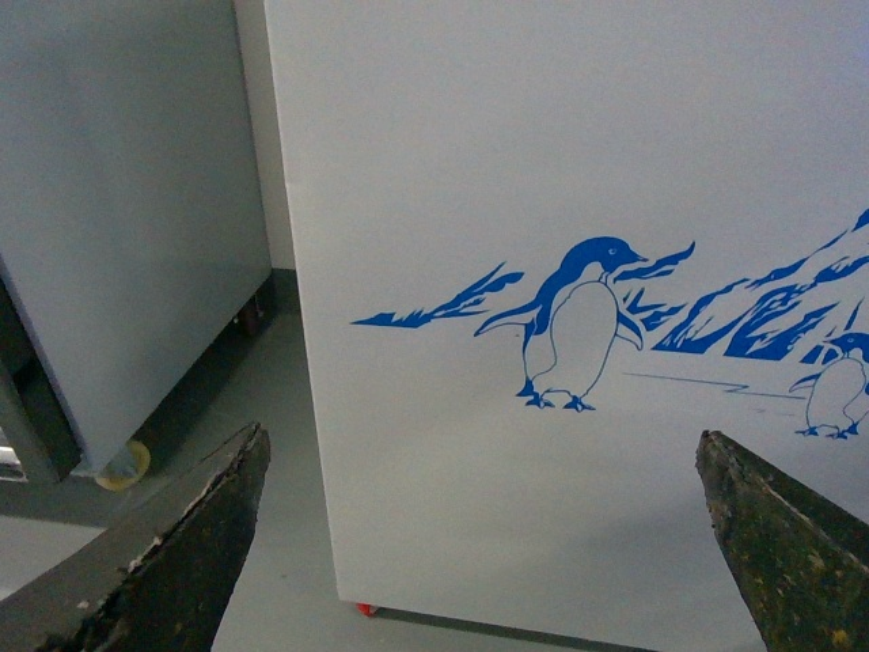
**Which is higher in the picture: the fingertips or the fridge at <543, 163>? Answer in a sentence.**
In the picture, the fridge at <543, 163> appears higher than the fingertips.

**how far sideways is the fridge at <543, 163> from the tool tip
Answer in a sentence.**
The side-to-side move that centers the gripper on the fridge at <543, 163> is 5.2 cm to the right.

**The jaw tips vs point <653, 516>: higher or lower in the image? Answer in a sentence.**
The jaw tips are higher in the image.

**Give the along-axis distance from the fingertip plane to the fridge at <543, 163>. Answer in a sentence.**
Projected onto the approach axis, the distance from the fingertips to the fridge at <543, 163> comes to 22.6 cm.

